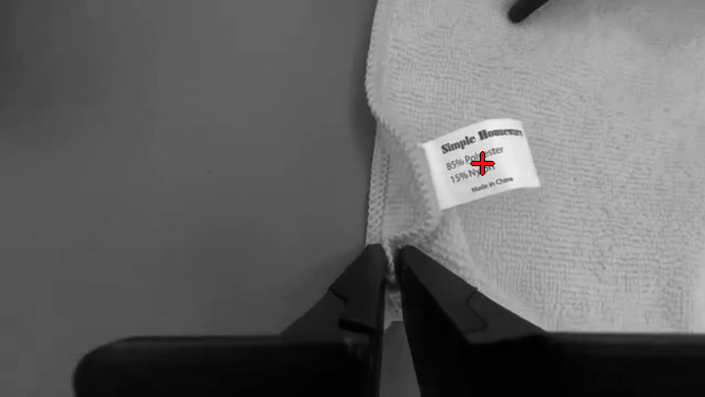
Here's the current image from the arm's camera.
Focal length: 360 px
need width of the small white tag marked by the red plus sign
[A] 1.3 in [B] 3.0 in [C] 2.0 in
A

